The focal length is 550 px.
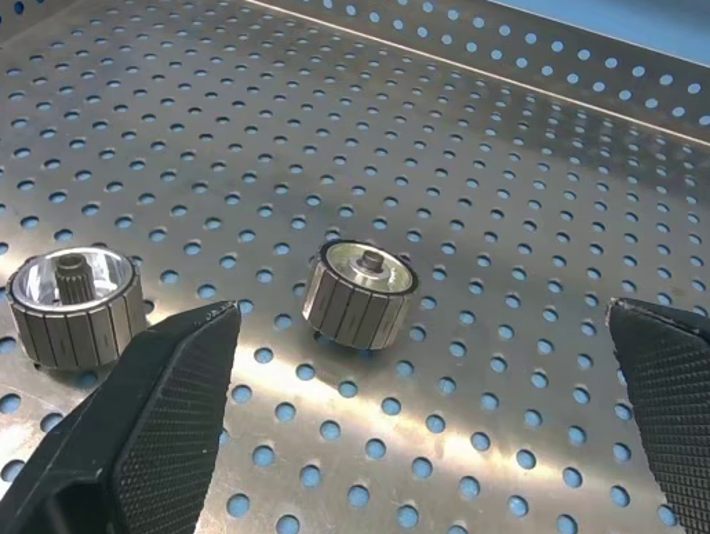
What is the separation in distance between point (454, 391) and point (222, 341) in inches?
4.86

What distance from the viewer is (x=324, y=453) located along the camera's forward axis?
176 millimetres

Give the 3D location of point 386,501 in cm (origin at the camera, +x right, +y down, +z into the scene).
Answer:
(1.0, 7.2, 16.9)

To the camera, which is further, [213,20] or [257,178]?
[213,20]

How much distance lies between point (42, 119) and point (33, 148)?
22 millimetres

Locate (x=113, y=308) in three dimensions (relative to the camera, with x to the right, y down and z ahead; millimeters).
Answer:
(-74, 13, 167)

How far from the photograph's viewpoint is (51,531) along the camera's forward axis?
0.183 ft

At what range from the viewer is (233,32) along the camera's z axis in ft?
1.13

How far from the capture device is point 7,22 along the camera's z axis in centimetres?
29.6

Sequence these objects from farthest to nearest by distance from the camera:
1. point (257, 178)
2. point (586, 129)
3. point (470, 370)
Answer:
point (586, 129) → point (257, 178) → point (470, 370)

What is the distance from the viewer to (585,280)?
24.7 centimetres

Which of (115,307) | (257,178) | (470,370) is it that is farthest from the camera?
(257,178)

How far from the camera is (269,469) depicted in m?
0.17

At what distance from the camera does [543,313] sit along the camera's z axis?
230mm

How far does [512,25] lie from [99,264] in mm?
282

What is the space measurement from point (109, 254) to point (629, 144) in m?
0.30

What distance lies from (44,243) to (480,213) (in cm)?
19.3

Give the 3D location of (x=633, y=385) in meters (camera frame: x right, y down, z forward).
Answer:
(0.049, 0.021, 0.095)

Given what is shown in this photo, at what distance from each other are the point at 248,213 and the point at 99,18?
19.0 centimetres

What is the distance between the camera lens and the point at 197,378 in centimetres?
8.1

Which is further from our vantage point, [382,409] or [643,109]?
[643,109]

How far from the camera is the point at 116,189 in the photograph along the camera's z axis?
0.24 metres

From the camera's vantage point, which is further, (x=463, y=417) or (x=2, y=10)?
(x=2, y=10)
